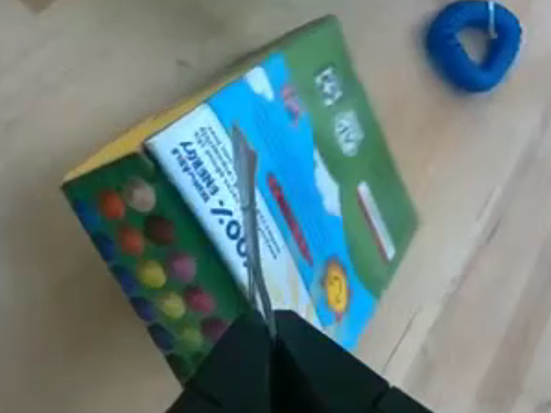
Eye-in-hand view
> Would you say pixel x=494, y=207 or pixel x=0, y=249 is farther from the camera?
pixel x=494, y=207
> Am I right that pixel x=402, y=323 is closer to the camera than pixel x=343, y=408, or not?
No.
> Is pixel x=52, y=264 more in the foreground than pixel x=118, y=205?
No.
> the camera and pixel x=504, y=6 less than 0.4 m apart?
Yes.
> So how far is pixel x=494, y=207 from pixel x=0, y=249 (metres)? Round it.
0.22
